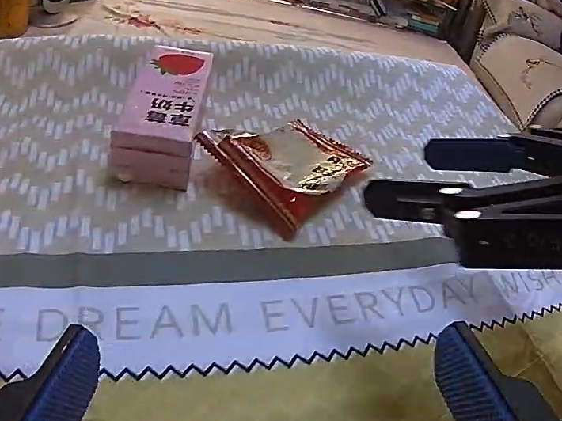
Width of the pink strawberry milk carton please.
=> To grasp the pink strawberry milk carton, the gripper must open about 4.8 cm.
